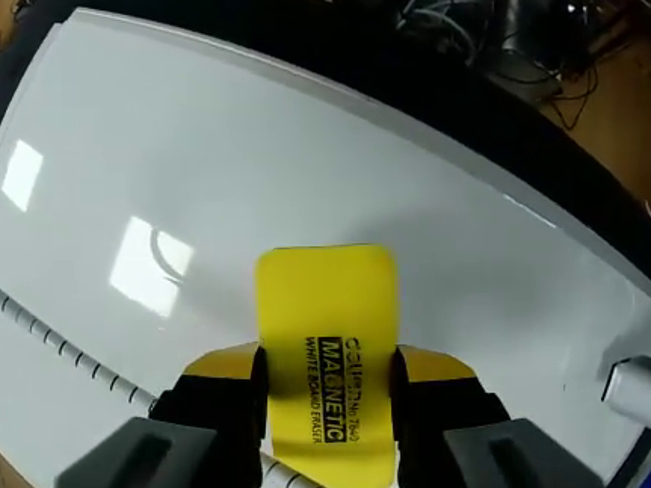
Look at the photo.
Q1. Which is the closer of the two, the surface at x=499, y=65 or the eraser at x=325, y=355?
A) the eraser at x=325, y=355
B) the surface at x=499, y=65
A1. A)

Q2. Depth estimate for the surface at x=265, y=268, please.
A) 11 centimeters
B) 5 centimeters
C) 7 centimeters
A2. A)

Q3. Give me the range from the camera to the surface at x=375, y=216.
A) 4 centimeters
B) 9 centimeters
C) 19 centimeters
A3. C)

